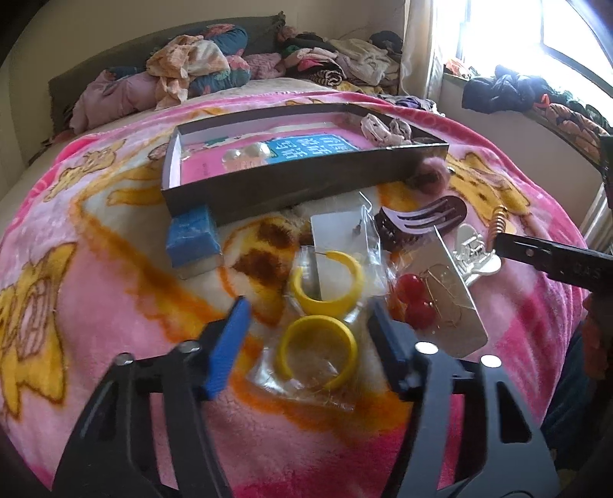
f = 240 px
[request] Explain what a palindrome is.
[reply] A palindrome is a word or phrase that reads the same forwards and backwards.
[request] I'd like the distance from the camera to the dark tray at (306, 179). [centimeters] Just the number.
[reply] 17.4
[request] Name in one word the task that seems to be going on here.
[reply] sorting
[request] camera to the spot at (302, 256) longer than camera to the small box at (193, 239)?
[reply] yep
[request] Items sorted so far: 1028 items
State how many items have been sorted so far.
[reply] So far, 1028 items have been sorted.
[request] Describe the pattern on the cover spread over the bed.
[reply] pink with yellow-orange shapes
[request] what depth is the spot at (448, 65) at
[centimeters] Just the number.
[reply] 117.9
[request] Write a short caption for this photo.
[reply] Gripper above accessories on a bed
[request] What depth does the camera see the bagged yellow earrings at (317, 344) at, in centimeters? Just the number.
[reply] 10.3
